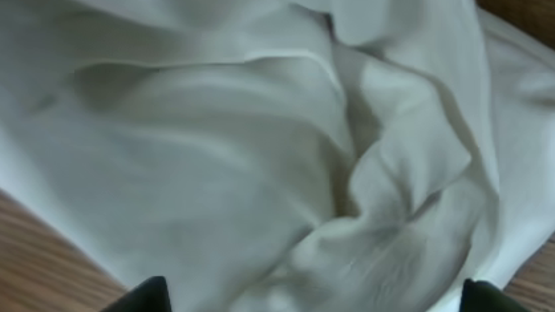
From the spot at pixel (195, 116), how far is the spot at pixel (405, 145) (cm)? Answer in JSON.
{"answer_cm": 7.7}
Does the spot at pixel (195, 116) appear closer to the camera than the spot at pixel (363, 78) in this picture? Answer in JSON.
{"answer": false}
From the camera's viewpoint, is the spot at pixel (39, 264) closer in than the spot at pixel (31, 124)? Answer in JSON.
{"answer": false}
